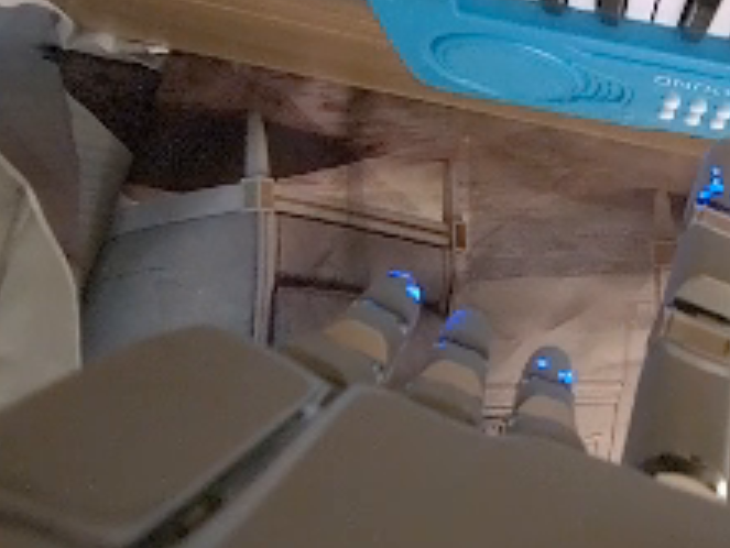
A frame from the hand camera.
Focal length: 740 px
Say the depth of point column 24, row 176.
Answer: 59.6 cm, roughly.
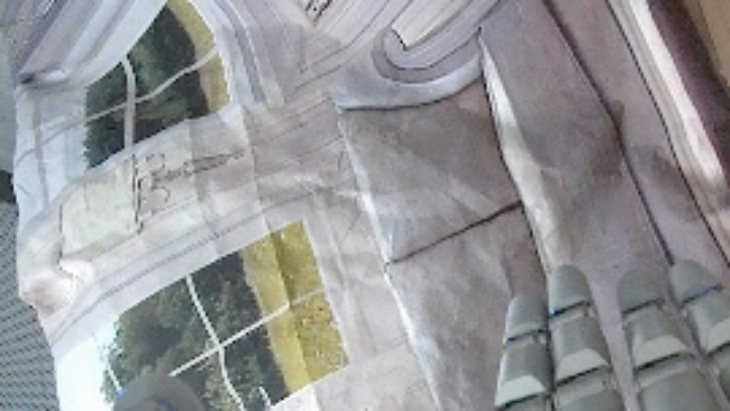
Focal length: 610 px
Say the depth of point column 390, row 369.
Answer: 57.1 cm, roughly.
